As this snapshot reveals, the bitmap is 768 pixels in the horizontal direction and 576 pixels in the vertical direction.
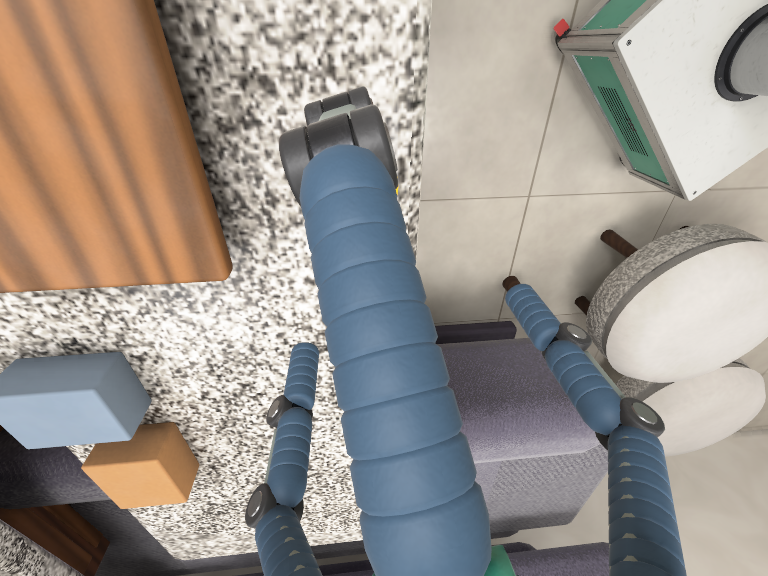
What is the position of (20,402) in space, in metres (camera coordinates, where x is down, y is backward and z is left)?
(0.101, -0.305, 0.321)

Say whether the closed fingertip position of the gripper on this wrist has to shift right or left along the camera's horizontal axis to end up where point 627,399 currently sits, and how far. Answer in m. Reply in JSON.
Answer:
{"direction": "right", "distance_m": 0.084}

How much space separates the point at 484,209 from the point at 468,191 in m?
0.103

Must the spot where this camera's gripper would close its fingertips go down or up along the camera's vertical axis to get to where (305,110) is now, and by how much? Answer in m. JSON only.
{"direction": "up", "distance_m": 0.039}

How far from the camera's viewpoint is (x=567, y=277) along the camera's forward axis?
1.540 metres

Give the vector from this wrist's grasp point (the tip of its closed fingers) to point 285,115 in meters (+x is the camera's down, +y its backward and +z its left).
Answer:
(-0.112, -0.065, 0.074)

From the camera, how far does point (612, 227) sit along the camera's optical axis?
4.634ft

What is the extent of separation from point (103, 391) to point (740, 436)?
3.700 metres

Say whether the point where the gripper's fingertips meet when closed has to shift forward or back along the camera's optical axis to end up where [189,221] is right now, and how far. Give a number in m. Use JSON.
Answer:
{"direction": "forward", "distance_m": 0.059}

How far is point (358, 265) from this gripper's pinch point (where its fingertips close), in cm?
13.0

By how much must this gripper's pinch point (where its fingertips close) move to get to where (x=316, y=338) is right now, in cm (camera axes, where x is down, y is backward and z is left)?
(6.1, -18.7, 7.6)

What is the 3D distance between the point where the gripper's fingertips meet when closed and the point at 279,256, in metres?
0.161

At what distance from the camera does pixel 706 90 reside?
838 mm

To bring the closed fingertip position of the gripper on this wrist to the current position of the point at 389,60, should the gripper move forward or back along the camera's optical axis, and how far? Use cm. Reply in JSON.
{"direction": "forward", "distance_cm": 5.2}

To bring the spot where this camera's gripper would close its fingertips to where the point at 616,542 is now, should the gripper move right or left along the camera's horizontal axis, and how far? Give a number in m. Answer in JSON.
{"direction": "right", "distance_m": 0.055}

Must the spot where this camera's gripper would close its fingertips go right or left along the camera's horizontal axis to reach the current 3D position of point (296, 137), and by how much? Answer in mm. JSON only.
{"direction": "left", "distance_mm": 19}

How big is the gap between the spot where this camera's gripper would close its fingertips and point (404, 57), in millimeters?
155

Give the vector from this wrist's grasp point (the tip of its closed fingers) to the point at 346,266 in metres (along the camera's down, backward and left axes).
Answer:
(0.005, 0.129, 0.010)

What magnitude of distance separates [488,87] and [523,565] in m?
1.641

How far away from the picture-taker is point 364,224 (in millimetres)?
48
